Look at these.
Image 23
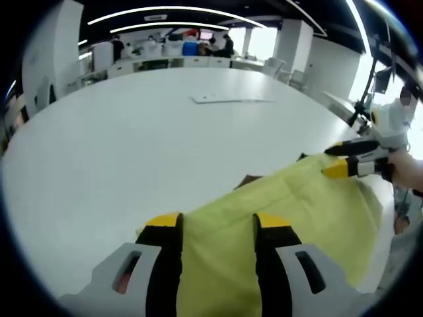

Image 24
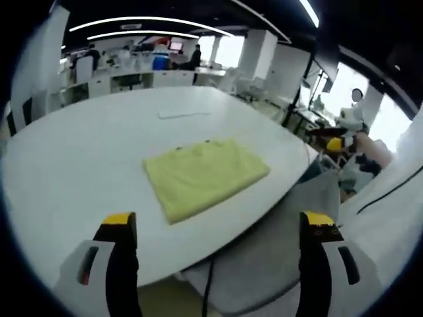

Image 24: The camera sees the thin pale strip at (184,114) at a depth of 69 cm.
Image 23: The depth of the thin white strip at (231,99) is 36 cm.
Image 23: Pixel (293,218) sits 12 cm from the camera.
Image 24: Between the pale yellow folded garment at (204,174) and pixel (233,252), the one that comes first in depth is pixel (233,252).
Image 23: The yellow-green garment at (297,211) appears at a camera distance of 13 cm.
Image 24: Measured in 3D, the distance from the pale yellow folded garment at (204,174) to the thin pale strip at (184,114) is 42 cm.
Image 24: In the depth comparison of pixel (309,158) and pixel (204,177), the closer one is pixel (204,177).
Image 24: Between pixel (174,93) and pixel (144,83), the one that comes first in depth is pixel (174,93).
